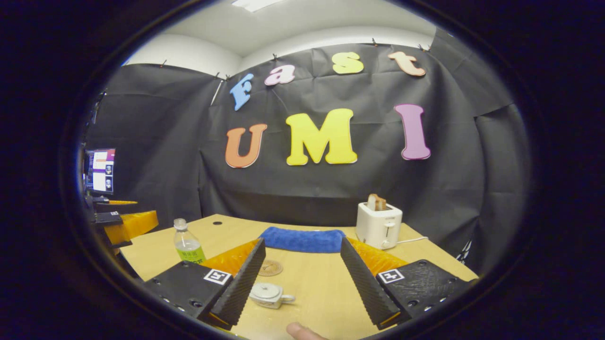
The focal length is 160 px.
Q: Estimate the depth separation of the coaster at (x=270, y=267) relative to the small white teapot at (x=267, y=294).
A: Depth difference is 18.6 centimetres.
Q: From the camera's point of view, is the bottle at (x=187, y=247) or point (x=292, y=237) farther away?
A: Point (x=292, y=237) sits farther back.
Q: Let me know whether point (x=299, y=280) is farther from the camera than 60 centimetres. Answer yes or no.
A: no
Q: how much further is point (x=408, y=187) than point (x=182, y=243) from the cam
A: About 37.3 centimetres.
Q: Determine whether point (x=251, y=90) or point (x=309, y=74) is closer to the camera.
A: That's point (x=309, y=74).
